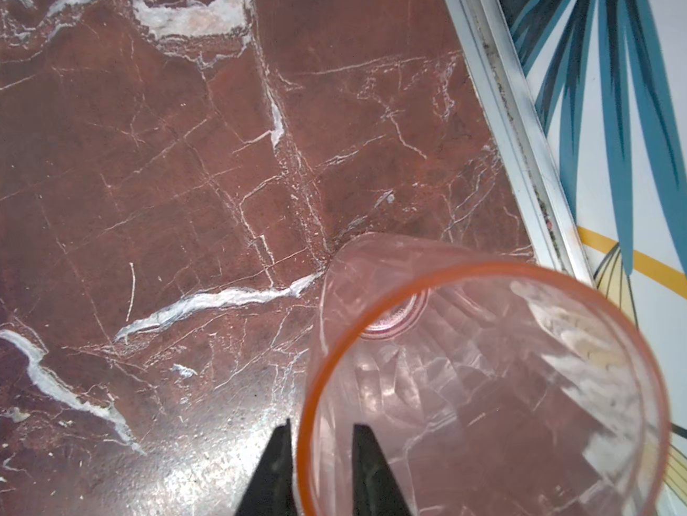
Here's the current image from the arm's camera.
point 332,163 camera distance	0.206 m
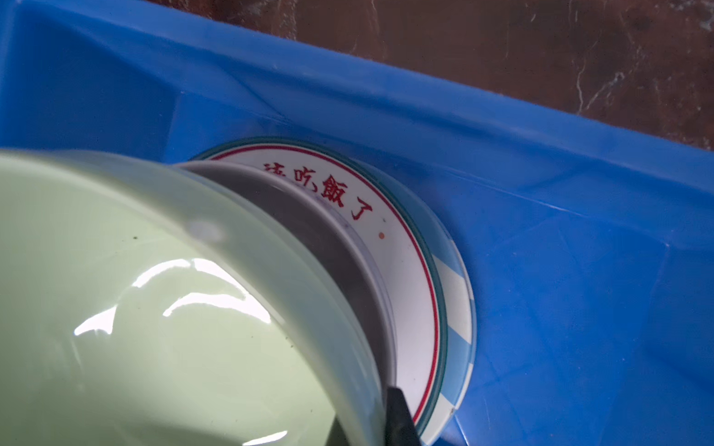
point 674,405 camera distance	0.145 m
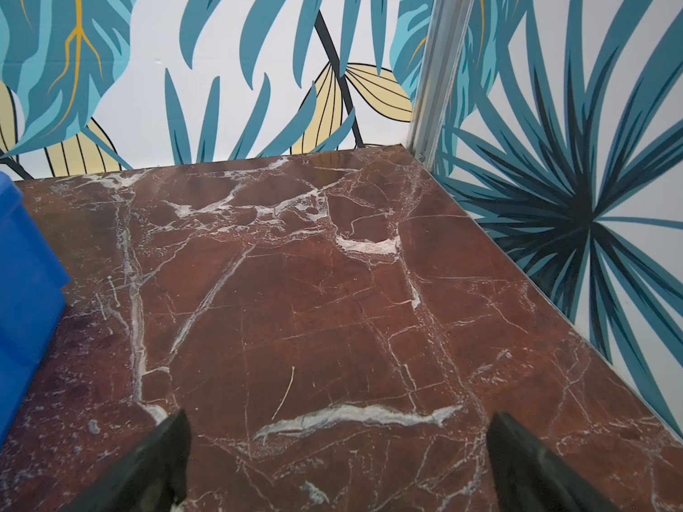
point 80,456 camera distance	0.168 m
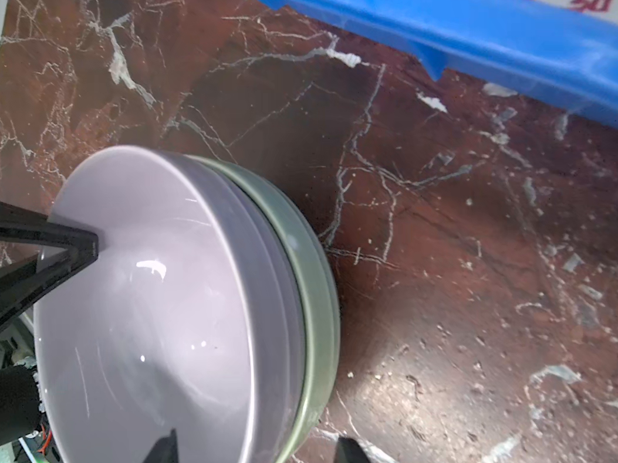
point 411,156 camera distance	0.206 m
